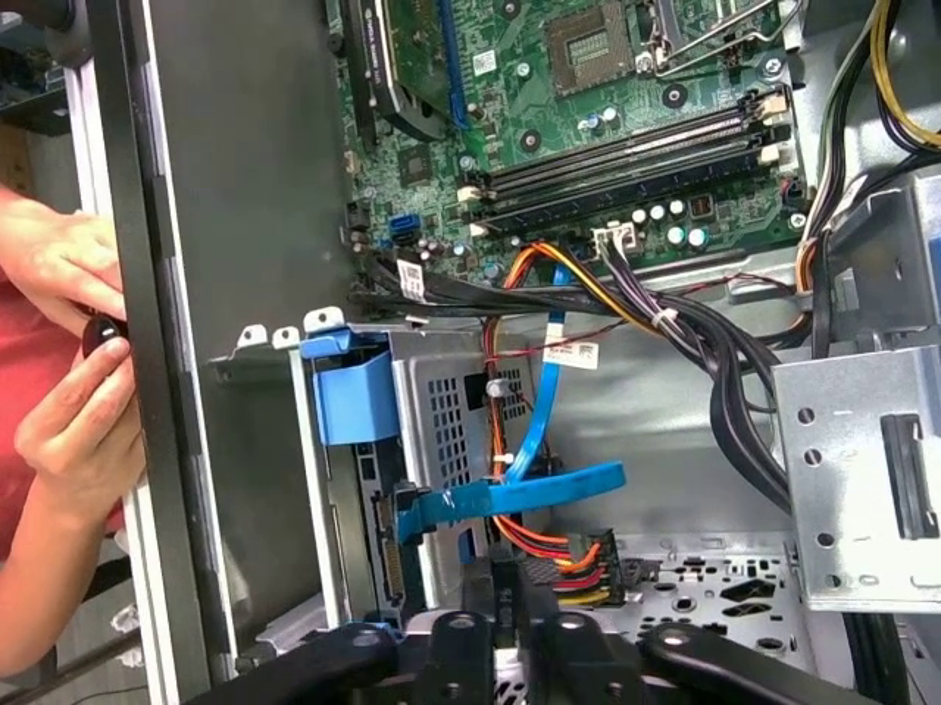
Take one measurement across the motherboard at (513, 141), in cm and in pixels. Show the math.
True span ≈ 25.0 cm
Edge pixels: (346, 141), (793, 141)
Span in pixels = 793 − 346 = 447 px
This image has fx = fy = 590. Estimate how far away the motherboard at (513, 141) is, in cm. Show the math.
Distance = focal length × true span / span in pixels = 590 × 25.0 / 447 = 33.0 cm
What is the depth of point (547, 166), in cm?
30.8
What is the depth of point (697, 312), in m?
0.23
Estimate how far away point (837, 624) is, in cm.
20.4
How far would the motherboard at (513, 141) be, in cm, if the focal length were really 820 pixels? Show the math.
Distance = focal length × true span / span in pixels = 820 × 25.0 / 447 = 45.9 cm
